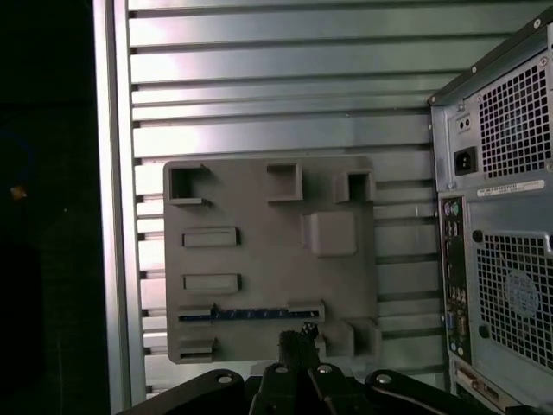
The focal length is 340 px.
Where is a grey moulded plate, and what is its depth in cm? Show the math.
Pixel: (259, 200)
Edge pixels: (164, 263), (375, 258)
Size in the image = sqrt((375 - 164)**2 + (263 - 258)**2) = 211 px
True size ~ 21.7 cm
Distance from the camera = focal length * true size / size in the image = 340 * 21.7 / 211 = 35.0 cm
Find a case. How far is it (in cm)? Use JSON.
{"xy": [501, 216], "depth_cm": 26.0}
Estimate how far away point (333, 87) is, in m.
0.365
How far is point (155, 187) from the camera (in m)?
0.358
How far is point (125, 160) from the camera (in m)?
0.359
